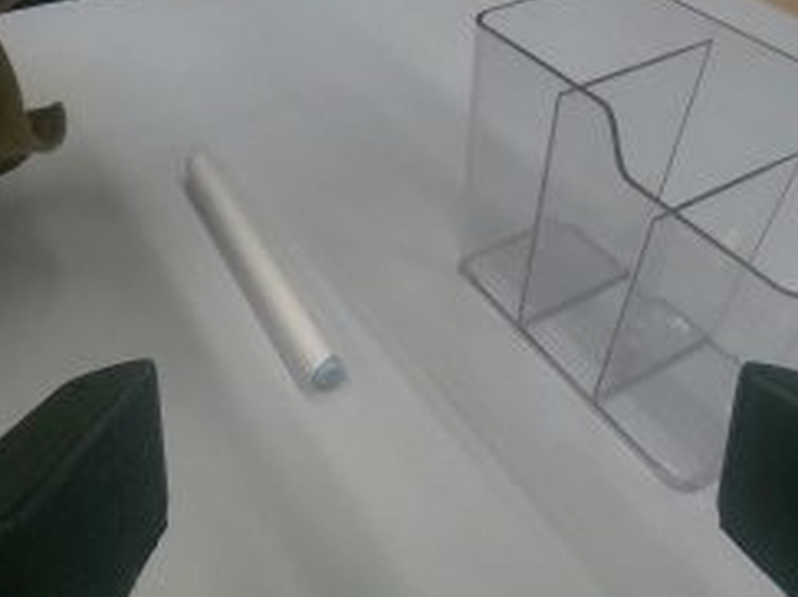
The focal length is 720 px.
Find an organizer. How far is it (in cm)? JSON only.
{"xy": [714, 198], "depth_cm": 18.9}
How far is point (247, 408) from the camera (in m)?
0.25
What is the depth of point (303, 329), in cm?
25.5
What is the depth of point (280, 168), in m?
0.34
